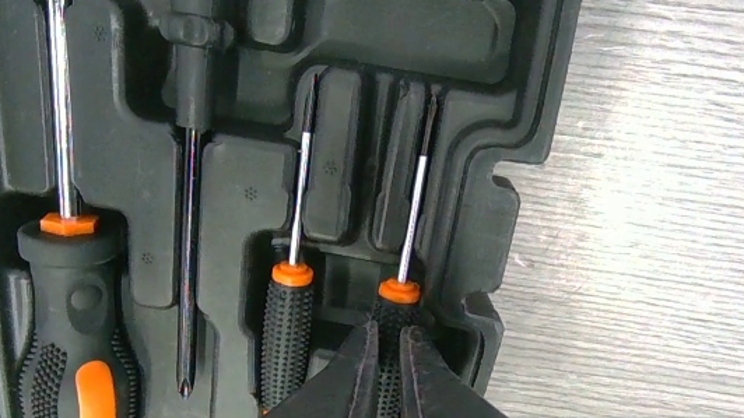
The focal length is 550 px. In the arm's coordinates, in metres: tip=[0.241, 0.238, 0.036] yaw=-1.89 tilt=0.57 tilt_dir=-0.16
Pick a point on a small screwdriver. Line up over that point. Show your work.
Small screwdriver: at (396, 302)
Where the gripper would land: (398, 300)
Error right in the picture ≈ 0.003 m
Error up in the picture ≈ 0.010 m
Picture right, in the arm's axes = (cos(yaw), sin(yaw)) = (cos(-1.89), sin(-1.89)) = (-0.314, -0.949)
Picture up, in the arm's axes = (-sin(yaw), cos(yaw)) = (0.949, -0.314)
Move = error right · picture right + error up · picture up = 0.003 · (-0.314, -0.949) + 0.010 · (0.949, -0.314) = (0.009, -0.006) m
Target = tip + move = (0.241, 0.238) + (0.009, -0.006) = (0.250, 0.232) m
Distance to move = √(0.009² + (-0.006)²) = 0.011 m
Lined up before the move (within 0.02 m)? 0.011 < 0.02, so yes
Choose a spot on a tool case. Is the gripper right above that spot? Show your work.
Tool case: at (462, 16)
Where the gripper would land: (398, 300)
Error right in the picture ≈ 0.017 m
Error up in the picture ≈ 0.082 m
Picture right, in the arm's axes = (cos(yaw), sin(yaw)) = (cos(-1.89), sin(-1.89)) = (-0.314, -0.949)
Picture up, in the arm's axes = (-sin(yaw), cos(yaw)) = (0.949, -0.314)
Move = error right · picture right + error up · picture up = 0.017 · (-0.314, -0.949) + 0.082 · (0.949, -0.314) = (0.072, -0.042) m
Target = tip + move = (0.241, 0.238) + (0.072, -0.042) = (0.313, 0.196) m
Distance to move = √(0.072² + (-0.042)²) = 0.083 m
Lined up (within 0.02 m)? 0.083 ≥ 0.02, so no
